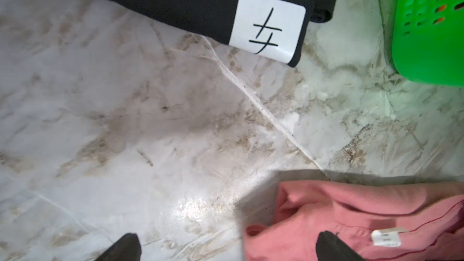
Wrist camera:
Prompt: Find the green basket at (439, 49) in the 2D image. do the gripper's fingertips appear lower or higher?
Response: Lower

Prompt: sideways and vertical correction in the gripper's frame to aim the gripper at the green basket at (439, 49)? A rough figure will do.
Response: Right 16 cm; up 8 cm

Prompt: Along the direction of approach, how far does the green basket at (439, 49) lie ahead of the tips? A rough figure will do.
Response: 9 cm

